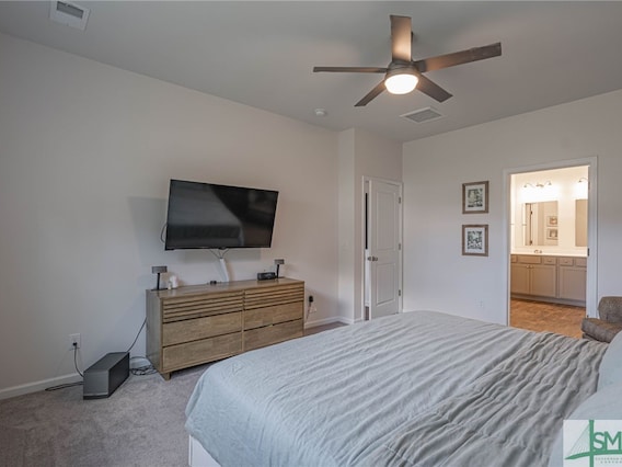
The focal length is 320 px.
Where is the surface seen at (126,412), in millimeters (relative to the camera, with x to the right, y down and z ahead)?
(-1284, 1252, 2275)

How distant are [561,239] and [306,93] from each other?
5816 mm

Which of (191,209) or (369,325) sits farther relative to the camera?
(191,209)

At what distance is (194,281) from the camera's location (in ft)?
11.1

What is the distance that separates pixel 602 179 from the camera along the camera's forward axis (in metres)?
3.31

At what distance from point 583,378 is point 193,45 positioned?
325 cm

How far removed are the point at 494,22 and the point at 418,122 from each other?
2.00 m

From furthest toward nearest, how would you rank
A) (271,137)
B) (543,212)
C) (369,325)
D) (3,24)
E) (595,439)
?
1. (543,212)
2. (271,137)
3. (3,24)
4. (369,325)
5. (595,439)

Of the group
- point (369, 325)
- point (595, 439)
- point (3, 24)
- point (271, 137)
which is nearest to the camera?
point (595, 439)

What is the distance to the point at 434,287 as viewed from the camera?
4.74 meters

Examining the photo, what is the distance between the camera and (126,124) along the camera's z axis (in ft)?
9.92

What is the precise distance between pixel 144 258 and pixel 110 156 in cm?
97

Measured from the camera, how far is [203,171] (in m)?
3.46

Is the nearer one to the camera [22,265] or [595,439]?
[595,439]

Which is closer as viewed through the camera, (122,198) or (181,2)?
(181,2)

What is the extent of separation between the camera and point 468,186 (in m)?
4.39

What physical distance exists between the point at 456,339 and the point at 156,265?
2.73 metres

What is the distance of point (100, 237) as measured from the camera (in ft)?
9.46

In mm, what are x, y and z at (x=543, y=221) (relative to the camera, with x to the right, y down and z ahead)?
(4742, -235, 6208)

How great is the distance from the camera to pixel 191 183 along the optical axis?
3005 millimetres

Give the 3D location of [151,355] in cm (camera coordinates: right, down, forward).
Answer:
(-144, 111, 294)

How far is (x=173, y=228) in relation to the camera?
296cm

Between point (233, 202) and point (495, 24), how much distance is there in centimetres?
268
